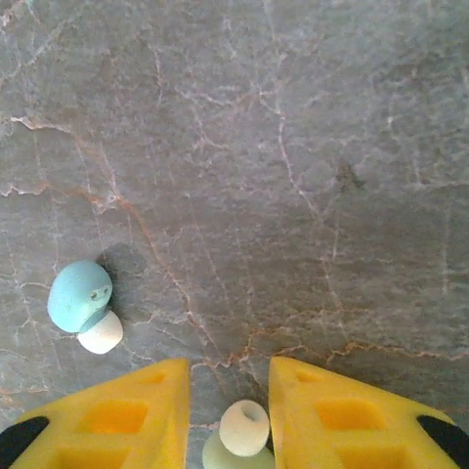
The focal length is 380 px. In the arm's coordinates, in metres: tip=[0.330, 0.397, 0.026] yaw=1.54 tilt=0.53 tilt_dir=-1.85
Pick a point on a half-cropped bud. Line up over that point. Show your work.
Half-cropped bud: at (244, 427)
Where the gripper would land: (238, 365)
Gap right in the image ≈ 0.005 m
Gap up in the image ≈ -0.012 m
Image right, in the arm's axes = (cos(yaw), sin(yaw)) = (cos(1.54), sin(1.54)) = (0.031, 1.000)
Image up, in the arm's axes = (-sin(yaw), cos(yaw)) = (-1.000, 0.031)
Move = gap right × image right + gap up × image up = 0.005 × (0.031, 1.000) + (-0.012) × (-1.000, 0.031) = (0.012, 0.005) m
Target = tip + move = (0.330, 0.397) + (0.012, 0.005) = (0.342, 0.402) m
Length of the move = √(0.012² + 0.005²) = 0.013 m
Already lined up (within 0.02 m)? 0.013 < 0.02, so yes
